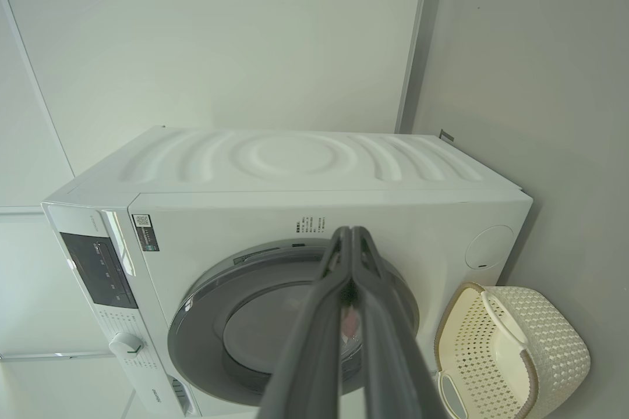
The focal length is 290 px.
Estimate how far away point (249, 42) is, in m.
0.77
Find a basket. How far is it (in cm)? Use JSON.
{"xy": [557, 344], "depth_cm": 43.3}
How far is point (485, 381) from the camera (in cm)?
62.5
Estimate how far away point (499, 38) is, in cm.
62.1
